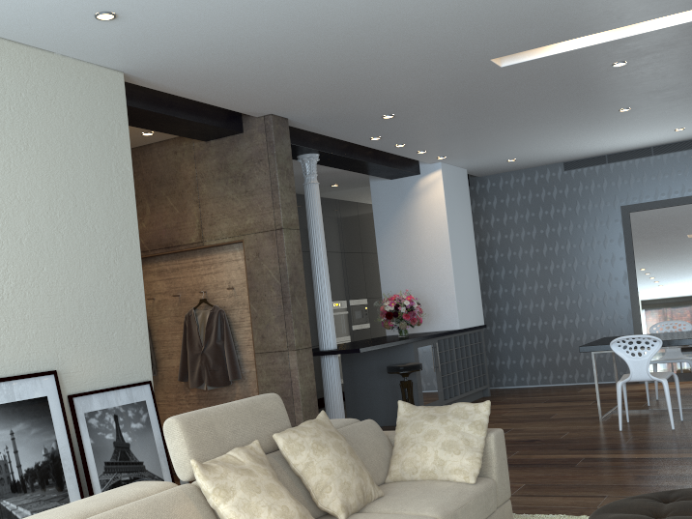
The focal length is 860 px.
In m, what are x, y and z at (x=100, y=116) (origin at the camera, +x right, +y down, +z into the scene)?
(-1.54, -0.89, 5.32)

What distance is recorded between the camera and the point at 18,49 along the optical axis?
4.80m

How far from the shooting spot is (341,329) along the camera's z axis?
1257 cm

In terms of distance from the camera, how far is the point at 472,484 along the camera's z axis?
4.23 m

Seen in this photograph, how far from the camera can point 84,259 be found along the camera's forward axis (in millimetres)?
5047

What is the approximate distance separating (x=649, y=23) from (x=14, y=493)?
5023mm

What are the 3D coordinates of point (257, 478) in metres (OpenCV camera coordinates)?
(-0.35, 0.86, 3.34)

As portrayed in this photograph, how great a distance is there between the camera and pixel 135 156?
7826 millimetres

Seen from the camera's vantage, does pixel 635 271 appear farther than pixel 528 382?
No

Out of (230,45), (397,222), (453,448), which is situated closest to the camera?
(453,448)

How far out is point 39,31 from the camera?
467cm

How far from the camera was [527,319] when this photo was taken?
1192 centimetres

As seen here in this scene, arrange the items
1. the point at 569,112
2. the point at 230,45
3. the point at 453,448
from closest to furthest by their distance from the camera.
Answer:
1. the point at 453,448
2. the point at 230,45
3. the point at 569,112

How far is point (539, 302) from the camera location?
11848 millimetres

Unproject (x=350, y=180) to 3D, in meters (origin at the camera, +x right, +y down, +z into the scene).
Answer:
(0.05, -1.03, 11.23)

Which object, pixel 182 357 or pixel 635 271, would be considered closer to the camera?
pixel 182 357

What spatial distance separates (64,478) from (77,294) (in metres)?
1.07

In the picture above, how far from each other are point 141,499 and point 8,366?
1.75 metres

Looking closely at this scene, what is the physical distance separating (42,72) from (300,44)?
5.18 feet

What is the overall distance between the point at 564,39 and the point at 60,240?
3613 mm

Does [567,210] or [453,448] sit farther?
[567,210]

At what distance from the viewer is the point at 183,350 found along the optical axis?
24.9 feet

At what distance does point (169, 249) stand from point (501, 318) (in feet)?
19.3
